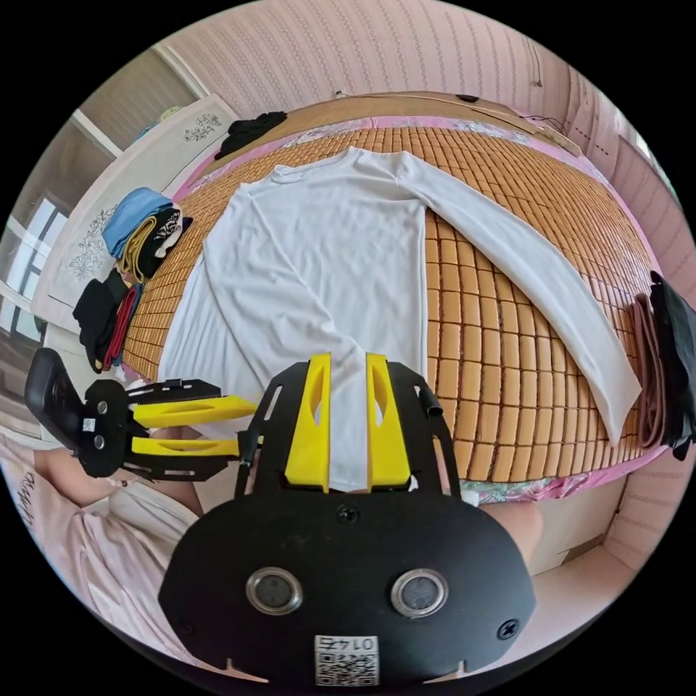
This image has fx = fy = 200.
How far does the camera sit from the spot at [310, 235]?
[a] 1460 mm [b] 457 mm [c] 817 mm [d] 255 mm
=> d
Which of these two is further from the camera: the spot at [405, 383], the spot at [475, 481]?
[a] the spot at [405, 383] [b] the spot at [475, 481]
=> b
Taking the spot at [386, 386] as the reference, how far behind it is the spot at [189, 259] in depth?
[a] 245 mm [b] 157 mm
=> a
Now find how far the spot at [310, 235] is from the spot at [386, 386].
[a] 543 mm [b] 374 mm [c] 257 mm
=> c
Is the spot at [441, 524] less than 100 mm out from the lens?
[a] No [b] Yes
=> b
How far is the spot at [183, 357] from me, looking through this camera?
[a] 128 mm [b] 64 mm [c] 255 mm
=> c
dist the spot at [441, 524] to the spot at [475, 481]?
[a] 96 mm [b] 161 mm
=> b
